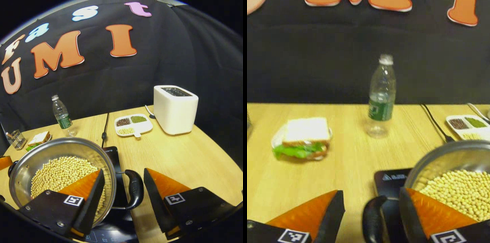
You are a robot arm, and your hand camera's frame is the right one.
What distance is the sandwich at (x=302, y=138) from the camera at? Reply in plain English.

37.2 cm.

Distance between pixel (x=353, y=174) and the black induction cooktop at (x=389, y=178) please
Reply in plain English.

Best guess: 9.7 cm.

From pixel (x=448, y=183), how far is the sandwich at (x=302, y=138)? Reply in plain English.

29.7 cm or so.

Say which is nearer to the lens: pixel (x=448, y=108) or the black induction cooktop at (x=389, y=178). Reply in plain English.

The black induction cooktop at (x=389, y=178) is the nearer one.

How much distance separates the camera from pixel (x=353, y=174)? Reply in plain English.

I'd say 35.1 cm.

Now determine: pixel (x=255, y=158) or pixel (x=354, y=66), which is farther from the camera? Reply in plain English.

The farther one is pixel (x=354, y=66).

